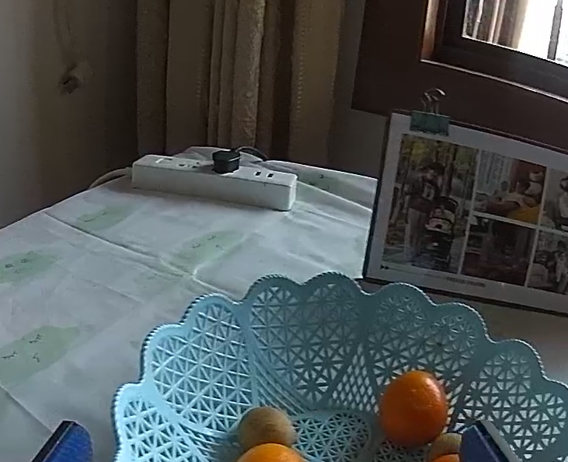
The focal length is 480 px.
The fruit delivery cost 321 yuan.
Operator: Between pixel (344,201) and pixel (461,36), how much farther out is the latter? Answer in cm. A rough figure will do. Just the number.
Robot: 30
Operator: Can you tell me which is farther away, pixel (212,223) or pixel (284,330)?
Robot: pixel (212,223)
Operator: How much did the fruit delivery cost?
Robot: 321 yuan.
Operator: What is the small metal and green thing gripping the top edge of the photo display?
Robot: A binder clip.
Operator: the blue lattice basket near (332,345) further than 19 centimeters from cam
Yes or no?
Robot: yes
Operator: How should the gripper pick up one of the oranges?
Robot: Close gently around its sides and lift it straight up so it isn't squashed.
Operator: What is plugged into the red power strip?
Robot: A black plug, but the strip is white.
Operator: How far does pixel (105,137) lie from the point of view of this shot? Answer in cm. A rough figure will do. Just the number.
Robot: 85
